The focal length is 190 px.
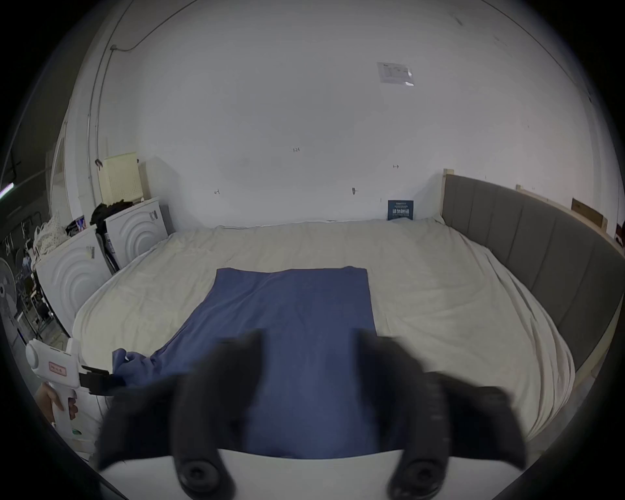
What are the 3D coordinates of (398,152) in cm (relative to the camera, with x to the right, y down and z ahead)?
(52.7, -60.1, 94.9)

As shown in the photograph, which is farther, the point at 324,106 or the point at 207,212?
the point at 207,212

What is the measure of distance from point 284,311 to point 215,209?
116.8 cm

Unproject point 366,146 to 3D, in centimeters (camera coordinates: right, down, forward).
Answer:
(32.0, -62.4, 96.9)

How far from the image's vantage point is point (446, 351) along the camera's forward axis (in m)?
0.285

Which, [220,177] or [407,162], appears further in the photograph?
[220,177]

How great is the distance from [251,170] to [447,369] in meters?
1.350

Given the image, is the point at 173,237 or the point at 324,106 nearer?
the point at 324,106

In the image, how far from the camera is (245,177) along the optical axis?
114.9 cm

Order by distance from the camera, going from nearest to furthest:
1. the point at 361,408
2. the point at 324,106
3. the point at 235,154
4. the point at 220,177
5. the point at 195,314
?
the point at 361,408 → the point at 195,314 → the point at 324,106 → the point at 235,154 → the point at 220,177

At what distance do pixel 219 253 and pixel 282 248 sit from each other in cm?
31.4

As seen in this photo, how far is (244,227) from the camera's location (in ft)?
4.281

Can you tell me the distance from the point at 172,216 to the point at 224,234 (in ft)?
2.705

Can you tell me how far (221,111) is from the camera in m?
0.946

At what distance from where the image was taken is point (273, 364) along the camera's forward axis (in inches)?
12.70

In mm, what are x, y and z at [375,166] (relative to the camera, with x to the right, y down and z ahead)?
(385, -515, 1012)

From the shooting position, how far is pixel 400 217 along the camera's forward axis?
1.120 metres

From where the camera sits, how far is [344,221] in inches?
43.61

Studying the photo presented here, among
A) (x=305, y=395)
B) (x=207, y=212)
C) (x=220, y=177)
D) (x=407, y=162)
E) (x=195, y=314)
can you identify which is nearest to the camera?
(x=305, y=395)

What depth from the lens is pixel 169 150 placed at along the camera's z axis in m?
1.099

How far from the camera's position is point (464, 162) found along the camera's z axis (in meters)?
0.873

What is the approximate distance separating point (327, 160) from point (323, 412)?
1.155 metres

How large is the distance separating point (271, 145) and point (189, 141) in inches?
28.05
